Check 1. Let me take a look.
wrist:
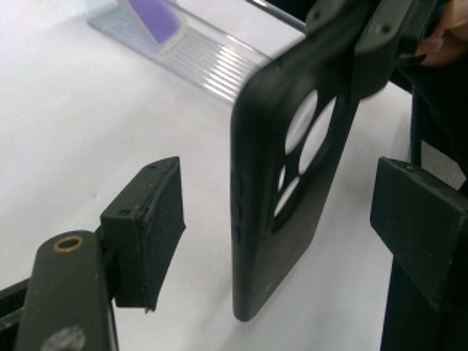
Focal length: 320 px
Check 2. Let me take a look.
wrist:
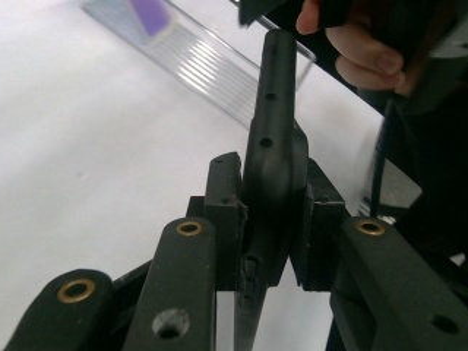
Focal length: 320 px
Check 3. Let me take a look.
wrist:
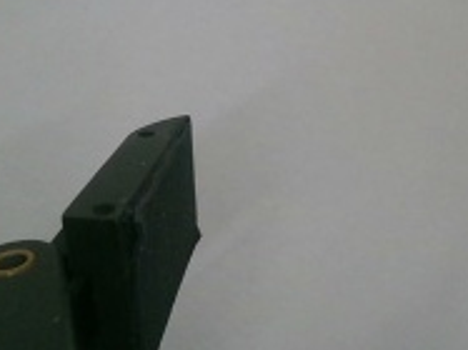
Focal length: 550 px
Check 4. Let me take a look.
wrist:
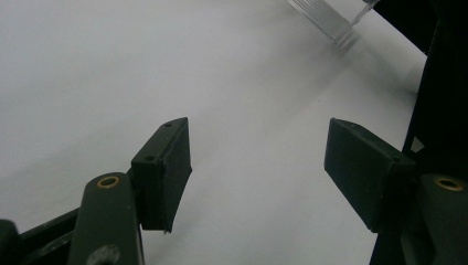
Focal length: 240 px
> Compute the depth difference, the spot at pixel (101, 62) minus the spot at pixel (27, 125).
40 mm
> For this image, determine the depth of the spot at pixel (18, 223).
121 mm
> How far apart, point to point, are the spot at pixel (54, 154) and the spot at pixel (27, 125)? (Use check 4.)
25 mm
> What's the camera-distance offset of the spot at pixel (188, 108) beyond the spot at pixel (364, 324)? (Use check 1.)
78 mm
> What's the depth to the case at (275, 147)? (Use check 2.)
83 mm
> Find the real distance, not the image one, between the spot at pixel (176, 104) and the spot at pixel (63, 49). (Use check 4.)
90 mm
